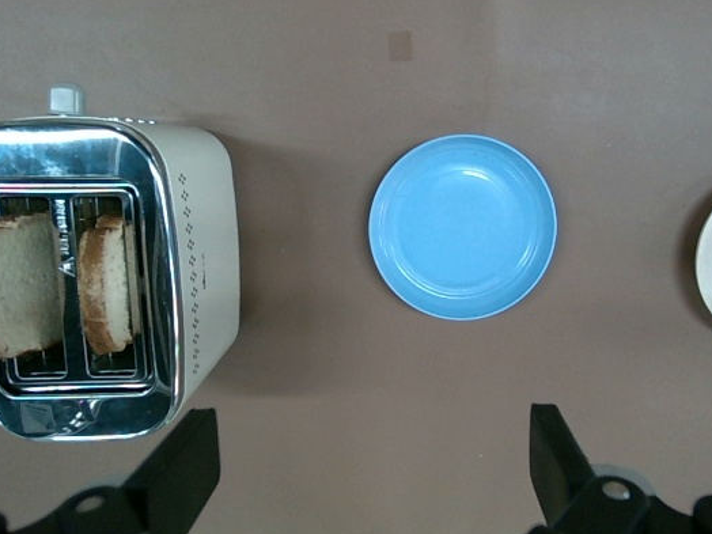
Coming at the slice near x=18, y=287 from the side opposite the gripper: is that from the right or left in the image? Return JSON.

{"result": "left"}

If the gripper visits the toaster near x=75, y=166 and then comes home, is the homeward part of the trip rightward as seen from the wrist camera? Return JSON.

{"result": "yes"}

If this photo were printed on thin paper, held up to a light and viewed from the back, on which side would the toaster near x=75, y=166 be: right or left? Return JSON.

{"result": "right"}

